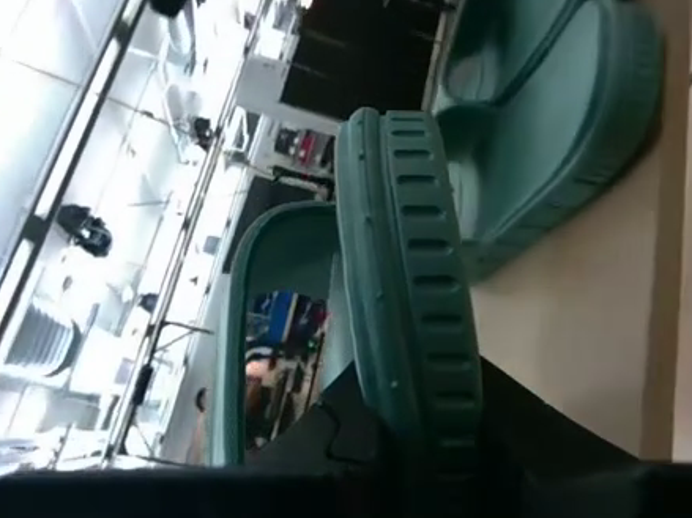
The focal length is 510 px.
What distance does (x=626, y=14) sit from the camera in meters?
0.207

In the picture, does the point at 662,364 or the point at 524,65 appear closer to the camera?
the point at 662,364

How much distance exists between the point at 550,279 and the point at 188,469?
0.255m

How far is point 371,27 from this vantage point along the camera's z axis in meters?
4.701

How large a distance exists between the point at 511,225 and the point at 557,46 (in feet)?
0.304

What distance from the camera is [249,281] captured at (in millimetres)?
143

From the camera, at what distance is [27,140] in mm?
3087

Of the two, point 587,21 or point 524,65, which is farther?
point 524,65

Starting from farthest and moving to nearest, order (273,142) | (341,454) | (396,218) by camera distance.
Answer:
(273,142), (396,218), (341,454)

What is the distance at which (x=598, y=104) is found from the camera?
8.01 inches

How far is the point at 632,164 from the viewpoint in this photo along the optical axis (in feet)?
0.714

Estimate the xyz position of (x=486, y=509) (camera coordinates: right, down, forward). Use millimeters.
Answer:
(20, 36, 72)

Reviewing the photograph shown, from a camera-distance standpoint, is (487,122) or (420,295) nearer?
(420,295)

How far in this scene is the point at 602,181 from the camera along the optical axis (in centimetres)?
22.3

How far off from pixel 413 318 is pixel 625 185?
18.4cm

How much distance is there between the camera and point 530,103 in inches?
10.93

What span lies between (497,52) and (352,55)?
4.610 metres

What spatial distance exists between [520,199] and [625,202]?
0.175 ft

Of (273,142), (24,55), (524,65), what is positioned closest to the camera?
(524,65)

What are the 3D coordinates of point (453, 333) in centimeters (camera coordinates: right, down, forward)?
(1.6, 1.1, 7.7)

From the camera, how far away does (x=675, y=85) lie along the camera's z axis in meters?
0.208

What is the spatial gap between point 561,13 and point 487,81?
0.112m

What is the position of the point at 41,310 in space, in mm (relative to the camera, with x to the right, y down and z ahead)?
(-2072, 358, 3532)
